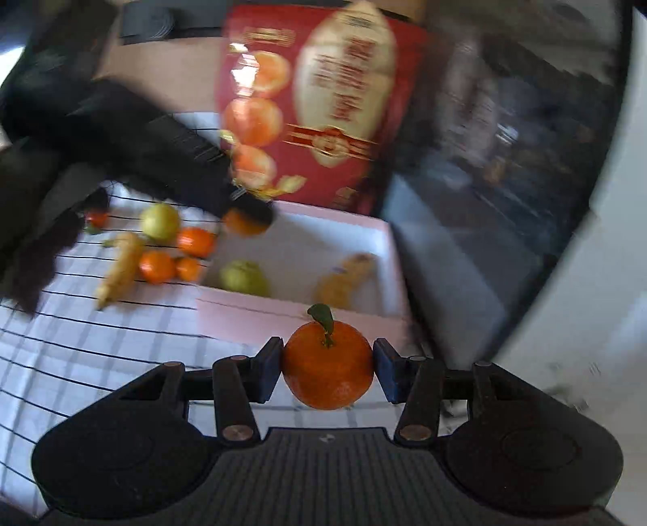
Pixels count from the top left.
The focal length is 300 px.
The surface at <404, 375> or the surface at <271, 286>, farther from camera? Answer in a sentence.
Answer:
The surface at <271, 286> is the more distant one.
Judging from the image, how far is the surface at <130, 283> from the surface at <419, 346>? Answer in a sentence.
Answer:
They're about 13.7 inches apart.
Report the depth value at the surface at <419, 346>. Answer in a sentence.
Answer:
I'd estimate 13.1 inches.
how far away is the surface at <209, 266> from the camera in this shot
Answer in a sentence.
Answer:
It's 10.9 inches away.
How long would a straight line from the surface at <404, 375> to the surface at <412, 119> be? Tell me briefly.
Answer:
Close to 16.5 inches.
Is the surface at <130, 283> farther from the camera than the surface at <315, 223>, or is it the other way around? Tell me briefly.
Answer:
The surface at <315, 223>, I'd say.
What's the depth to the surface at <412, 119>? Answer in a sentence.
Answer:
I'd estimate 15.8 inches.
